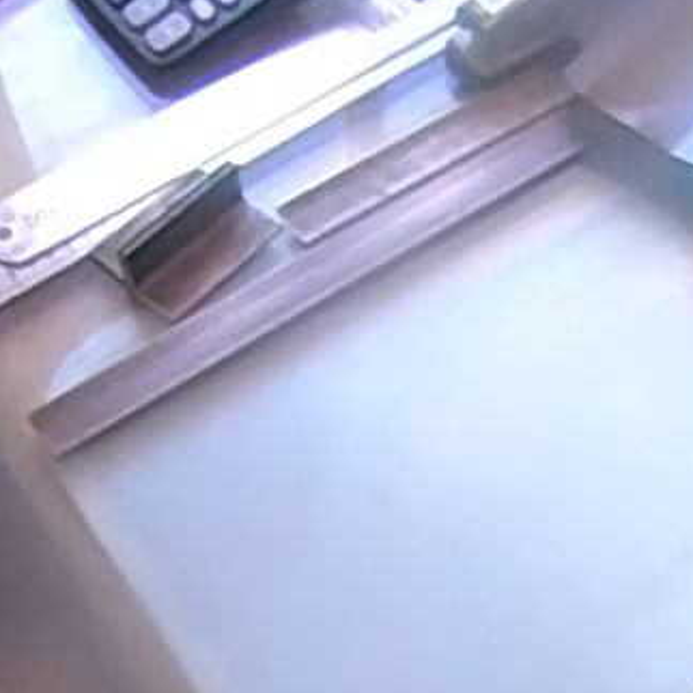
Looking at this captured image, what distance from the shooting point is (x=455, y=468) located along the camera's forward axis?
23.82 inches

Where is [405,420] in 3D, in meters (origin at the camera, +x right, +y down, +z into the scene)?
(0.026, 0.033, 0.617)

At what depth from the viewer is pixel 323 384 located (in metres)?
0.627

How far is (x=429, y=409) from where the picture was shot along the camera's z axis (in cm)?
62.0

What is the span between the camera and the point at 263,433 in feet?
2.010

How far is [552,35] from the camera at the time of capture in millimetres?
704

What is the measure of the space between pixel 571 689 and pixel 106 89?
41.3 centimetres

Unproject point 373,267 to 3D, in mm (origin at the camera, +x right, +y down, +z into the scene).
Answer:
(12, -36, 656)

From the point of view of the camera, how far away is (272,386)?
62.5 centimetres

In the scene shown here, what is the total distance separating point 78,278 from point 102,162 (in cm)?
7.0

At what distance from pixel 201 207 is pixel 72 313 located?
7.9cm

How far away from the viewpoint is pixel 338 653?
560mm

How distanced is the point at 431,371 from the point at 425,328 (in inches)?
0.86

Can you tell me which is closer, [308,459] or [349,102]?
[308,459]

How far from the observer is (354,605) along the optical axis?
0.571 meters

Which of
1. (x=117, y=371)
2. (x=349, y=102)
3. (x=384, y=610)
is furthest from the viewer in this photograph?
(x=349, y=102)

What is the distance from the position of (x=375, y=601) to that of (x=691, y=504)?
0.139 m

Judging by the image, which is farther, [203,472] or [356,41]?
[356,41]

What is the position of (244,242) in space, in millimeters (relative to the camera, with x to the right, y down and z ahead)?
(-48, -48, 662)

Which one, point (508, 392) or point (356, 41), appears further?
point (356, 41)

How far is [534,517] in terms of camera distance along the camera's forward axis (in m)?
0.592

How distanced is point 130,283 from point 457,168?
6.50 inches

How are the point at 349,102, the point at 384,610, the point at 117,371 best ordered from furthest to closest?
the point at 349,102 > the point at 117,371 > the point at 384,610
